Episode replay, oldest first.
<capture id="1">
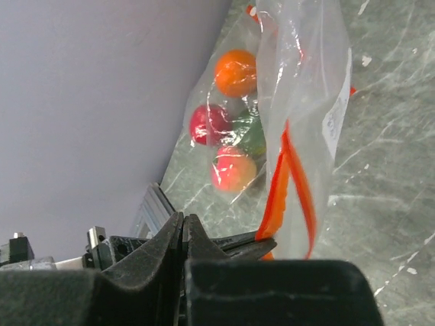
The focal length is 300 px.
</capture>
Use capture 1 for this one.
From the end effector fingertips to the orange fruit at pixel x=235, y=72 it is 0.391 meters.
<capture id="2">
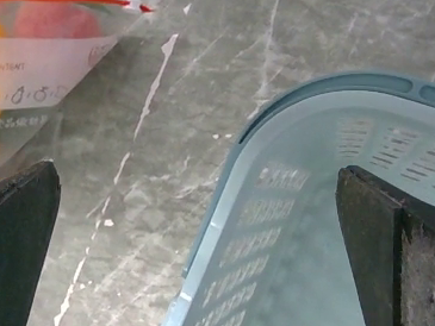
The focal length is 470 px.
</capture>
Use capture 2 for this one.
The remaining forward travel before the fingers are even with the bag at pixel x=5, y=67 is 0.156 meters.
